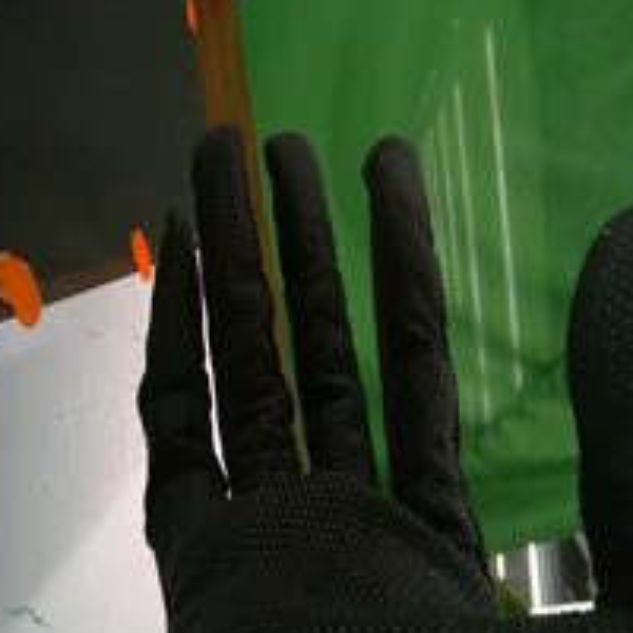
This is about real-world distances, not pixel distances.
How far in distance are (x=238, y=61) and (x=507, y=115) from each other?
1079 mm

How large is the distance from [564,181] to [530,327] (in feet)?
0.938

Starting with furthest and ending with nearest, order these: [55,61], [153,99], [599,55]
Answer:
[599,55] > [153,99] > [55,61]

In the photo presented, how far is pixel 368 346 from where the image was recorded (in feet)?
4.454

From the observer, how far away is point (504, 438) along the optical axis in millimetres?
1254

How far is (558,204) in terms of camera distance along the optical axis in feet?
3.877

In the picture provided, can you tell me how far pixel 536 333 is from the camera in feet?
3.991

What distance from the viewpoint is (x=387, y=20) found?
1.217m

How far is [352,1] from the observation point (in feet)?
4.001

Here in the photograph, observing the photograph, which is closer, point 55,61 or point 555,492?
point 55,61

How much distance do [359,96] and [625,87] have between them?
2.692 feet

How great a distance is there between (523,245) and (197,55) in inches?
46.88

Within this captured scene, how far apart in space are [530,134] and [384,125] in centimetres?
47.7

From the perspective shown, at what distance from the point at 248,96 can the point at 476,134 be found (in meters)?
1.012

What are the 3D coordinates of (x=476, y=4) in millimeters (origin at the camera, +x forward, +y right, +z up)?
(1185, 528, 580)

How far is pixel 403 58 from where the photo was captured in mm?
1239

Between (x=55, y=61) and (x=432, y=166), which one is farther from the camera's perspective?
(x=432, y=166)

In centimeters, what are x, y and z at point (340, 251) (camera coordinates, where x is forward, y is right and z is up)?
(137.1, 9.0, 13.9)

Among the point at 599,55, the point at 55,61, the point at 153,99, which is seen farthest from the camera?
the point at 599,55

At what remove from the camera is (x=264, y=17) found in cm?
124.4

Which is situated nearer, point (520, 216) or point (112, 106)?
point (112, 106)

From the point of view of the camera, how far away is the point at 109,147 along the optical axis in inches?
8.83

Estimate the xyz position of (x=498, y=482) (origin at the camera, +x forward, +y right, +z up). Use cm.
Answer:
(126.6, 64.3, -33.1)
